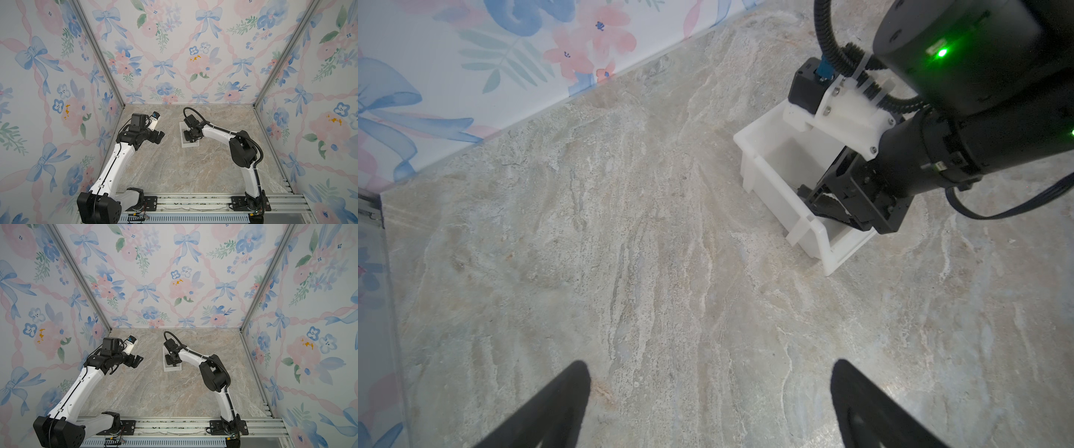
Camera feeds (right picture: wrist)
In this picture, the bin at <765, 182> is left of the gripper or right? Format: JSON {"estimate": "right"}
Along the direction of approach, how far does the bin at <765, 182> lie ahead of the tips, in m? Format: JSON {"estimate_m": 0.217}
